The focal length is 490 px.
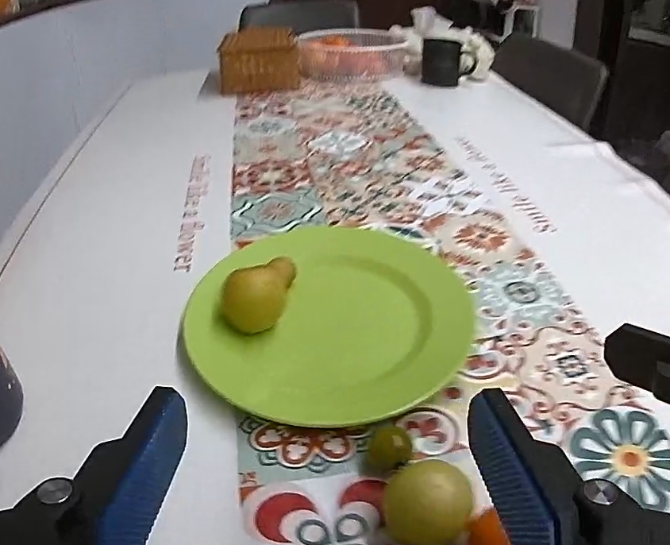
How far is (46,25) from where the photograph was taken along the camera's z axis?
142.8cm

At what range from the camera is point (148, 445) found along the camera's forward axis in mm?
94

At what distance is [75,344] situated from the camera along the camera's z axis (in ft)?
1.171

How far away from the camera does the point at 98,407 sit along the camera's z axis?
30.7cm

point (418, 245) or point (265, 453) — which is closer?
point (265, 453)

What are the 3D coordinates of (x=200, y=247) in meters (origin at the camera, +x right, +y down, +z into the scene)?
(-0.131, -0.024, 0.465)

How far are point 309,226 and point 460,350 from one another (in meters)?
0.225

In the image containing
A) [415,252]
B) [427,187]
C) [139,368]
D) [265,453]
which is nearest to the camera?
[265,453]

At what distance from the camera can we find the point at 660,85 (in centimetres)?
183.4

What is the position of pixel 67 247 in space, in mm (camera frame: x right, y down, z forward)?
(-290, -27, 472)

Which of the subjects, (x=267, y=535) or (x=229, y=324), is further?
(x=229, y=324)

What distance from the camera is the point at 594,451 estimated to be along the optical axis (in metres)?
0.270

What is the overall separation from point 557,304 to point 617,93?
1934 mm

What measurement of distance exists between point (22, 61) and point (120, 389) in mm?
1512

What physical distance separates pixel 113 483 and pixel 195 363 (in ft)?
0.793

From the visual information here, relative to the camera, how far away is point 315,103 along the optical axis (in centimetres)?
82.5

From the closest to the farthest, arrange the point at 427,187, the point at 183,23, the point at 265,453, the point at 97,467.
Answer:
the point at 97,467, the point at 265,453, the point at 427,187, the point at 183,23

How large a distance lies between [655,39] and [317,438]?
2352 millimetres

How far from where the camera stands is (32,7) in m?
1.341

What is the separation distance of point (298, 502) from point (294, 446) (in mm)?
40

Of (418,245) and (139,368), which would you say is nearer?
(139,368)

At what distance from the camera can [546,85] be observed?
34.24 inches

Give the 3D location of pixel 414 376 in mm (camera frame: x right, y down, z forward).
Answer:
(52, 68, 309)
